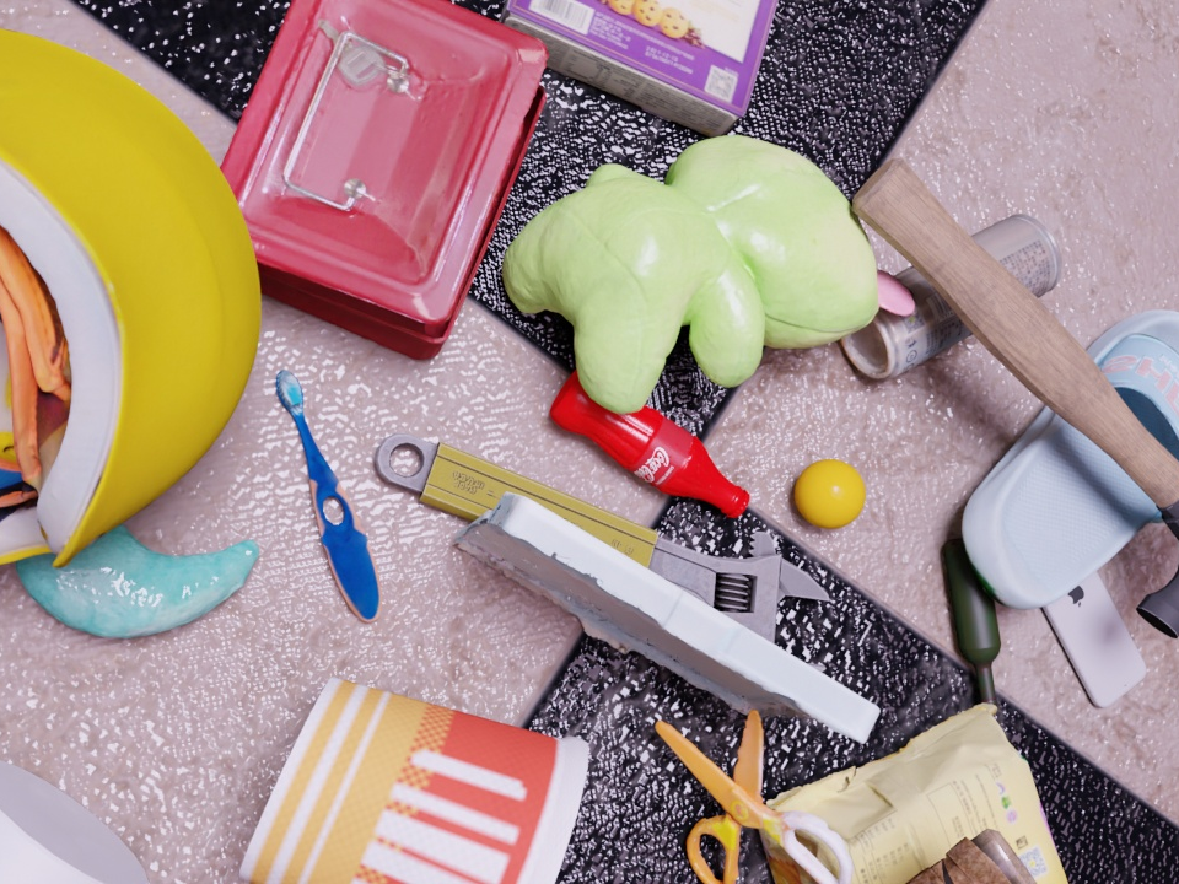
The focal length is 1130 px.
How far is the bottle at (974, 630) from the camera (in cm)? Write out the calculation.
Opposite edges: (958, 538), (986, 703)
Physical size across the line of sight ≈ 10.0 cm
Size in pixels = √((986 − 958)² + (703 − 538)²) = 167 px
Distance from the camera = focal length × physical size / size in pixels = 1130 × 10.0 / 167 = 67.7 cm
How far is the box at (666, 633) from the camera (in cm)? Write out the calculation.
Opposite edges: (478, 517), (862, 743)
Physical size across the line of sight ≈ 21.8 cm
Size in pixels = √((862 − 478)² + (743 − 517)²) = 446 px
Distance from the camera = focal length × physical size / size in pixels = 1130 × 21.8 / 446 = 55.2 cm
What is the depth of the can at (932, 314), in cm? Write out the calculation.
Opposite edges: (845, 356), (1052, 238)
Physical size across the line of sight ≈ 14.2 cm
Size in pixels = √((1052 − 845)² + (356 − 238)²) = 238 px
Distance from the camera = focal length × physical size / size in pixels = 1130 × 14.2 / 238 = 67.4 cm
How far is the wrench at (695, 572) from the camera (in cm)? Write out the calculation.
Opposite edges: (398, 435), (822, 601)
Physical size across the line of sight ≈ 24.6 cm
Size in pixels = √((822 − 398)² + (601 − 435)²) = 455 px
Distance from the camera = focal length × physical size / size in pixels = 1130 × 24.6 / 455 = 61.1 cm
